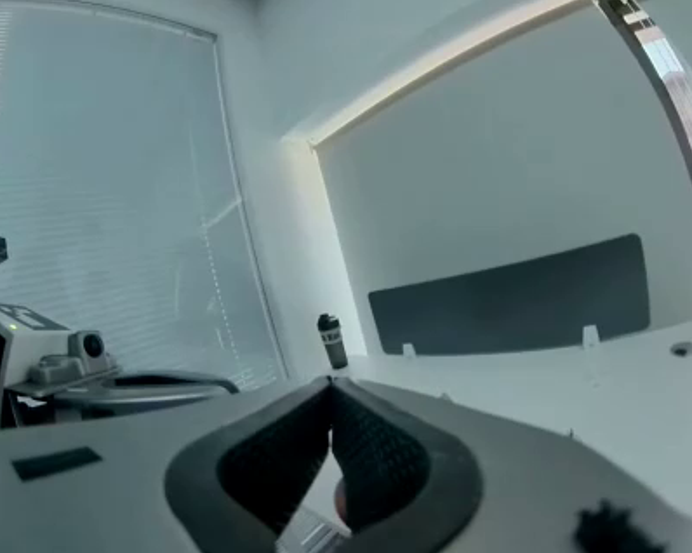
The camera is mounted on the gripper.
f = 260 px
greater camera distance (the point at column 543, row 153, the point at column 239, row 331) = the point at column 239, row 331
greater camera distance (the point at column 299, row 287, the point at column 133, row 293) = the point at column 299, row 287
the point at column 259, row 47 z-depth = 106.1 cm
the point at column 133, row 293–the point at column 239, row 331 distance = 36.3 cm
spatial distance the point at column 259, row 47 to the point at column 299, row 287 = 129.6 cm
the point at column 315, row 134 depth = 111.7 cm
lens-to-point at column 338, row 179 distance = 111.8 cm
